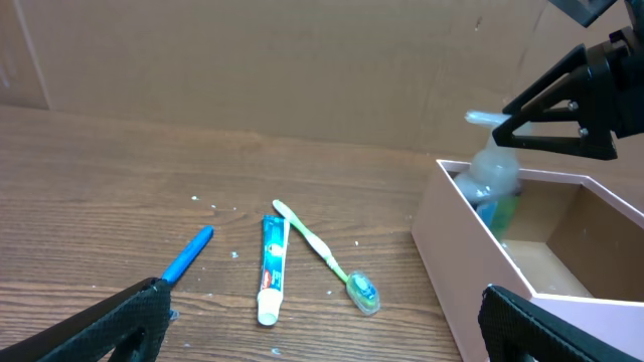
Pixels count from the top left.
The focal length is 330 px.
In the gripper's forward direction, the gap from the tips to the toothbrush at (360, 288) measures 15 cm.
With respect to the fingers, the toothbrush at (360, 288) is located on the right.
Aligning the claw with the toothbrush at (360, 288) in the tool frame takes 3 cm to the right and 15 cm down.
